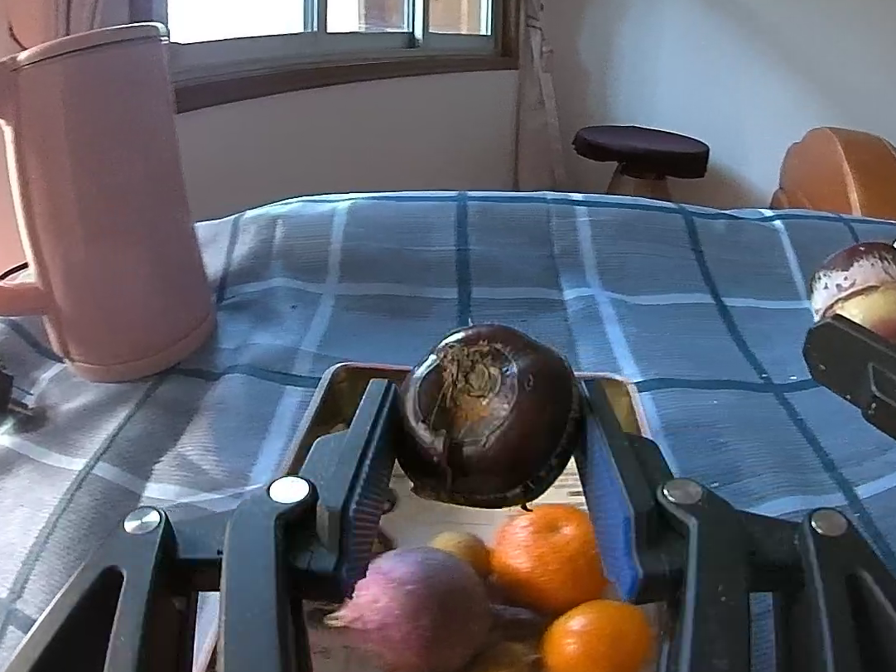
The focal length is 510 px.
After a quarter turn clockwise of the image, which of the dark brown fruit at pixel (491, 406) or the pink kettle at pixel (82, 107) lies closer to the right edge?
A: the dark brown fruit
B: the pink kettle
B
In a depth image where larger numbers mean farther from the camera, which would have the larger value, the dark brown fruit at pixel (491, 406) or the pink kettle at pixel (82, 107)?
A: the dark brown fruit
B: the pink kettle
B
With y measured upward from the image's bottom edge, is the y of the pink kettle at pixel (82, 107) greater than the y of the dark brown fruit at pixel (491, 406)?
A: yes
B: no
A
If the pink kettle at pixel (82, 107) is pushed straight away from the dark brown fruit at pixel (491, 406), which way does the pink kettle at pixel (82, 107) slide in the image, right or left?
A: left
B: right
A
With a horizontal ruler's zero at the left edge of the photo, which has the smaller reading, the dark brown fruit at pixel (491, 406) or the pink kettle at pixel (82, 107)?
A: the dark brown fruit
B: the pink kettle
B
